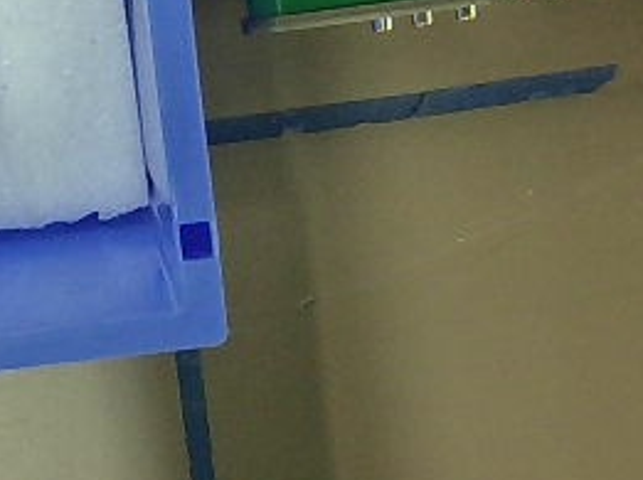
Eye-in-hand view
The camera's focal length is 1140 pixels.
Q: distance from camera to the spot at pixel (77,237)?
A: About 39.9cm.
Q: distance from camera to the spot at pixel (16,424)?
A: About 44.8cm.
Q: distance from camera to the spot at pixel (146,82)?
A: About 33.8cm.
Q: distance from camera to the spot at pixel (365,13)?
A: About 37.1cm.
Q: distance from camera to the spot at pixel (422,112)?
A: About 45.7cm.
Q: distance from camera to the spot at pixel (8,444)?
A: About 44.9cm.
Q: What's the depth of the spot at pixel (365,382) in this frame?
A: About 47.5cm.
